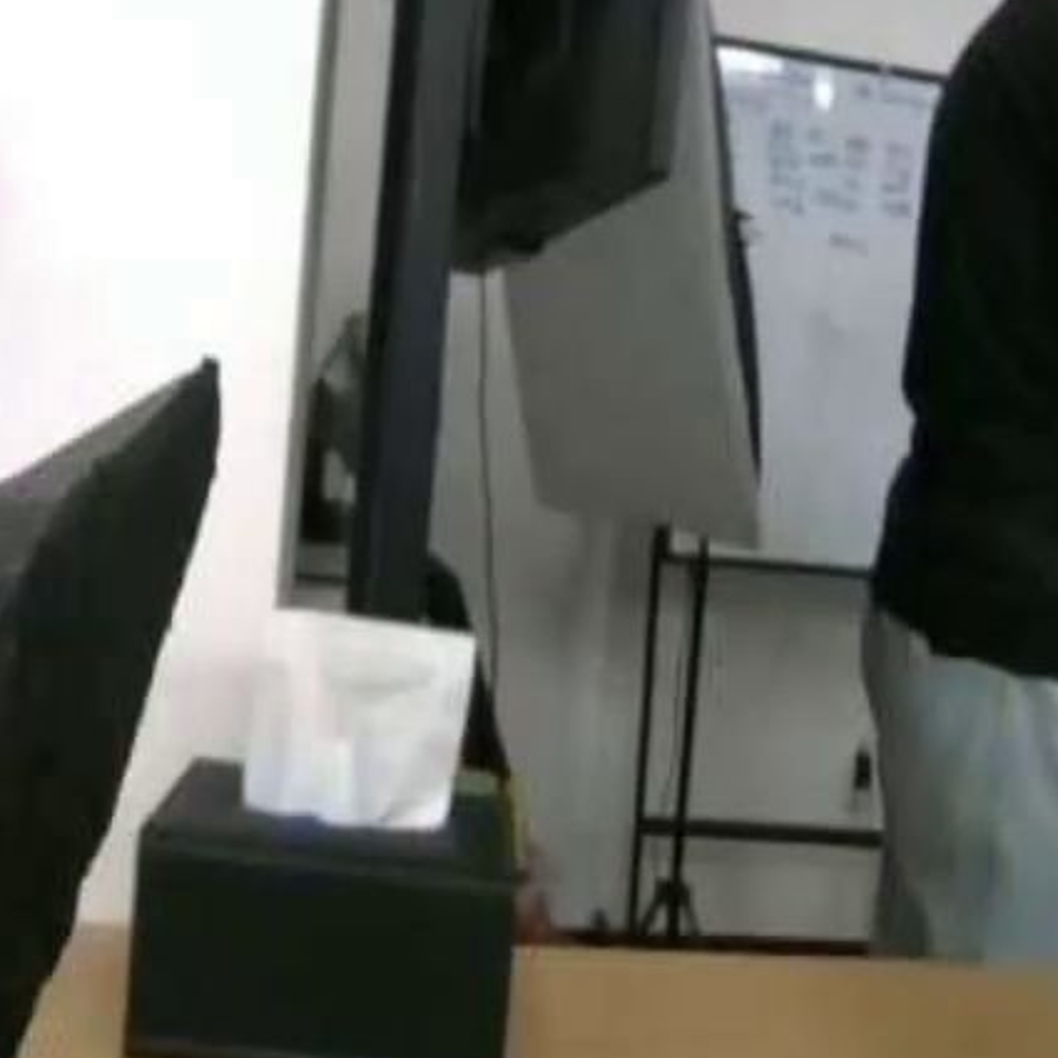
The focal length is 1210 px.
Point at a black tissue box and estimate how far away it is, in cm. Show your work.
Location: (304, 944)
Edges: (135, 907), (514, 943)
Span in the image = sqrt((514 - 135)^2 + (943 - 907)^2) = 381 px
Actual span ≈ 19.4 cm
Distance from the camera = focal length * actual span / span in the image = 1210 * 19.4 / 381 = 61.6 cm
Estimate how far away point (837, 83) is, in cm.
272.3
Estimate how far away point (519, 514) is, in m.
3.086
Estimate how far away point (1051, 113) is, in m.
1.372
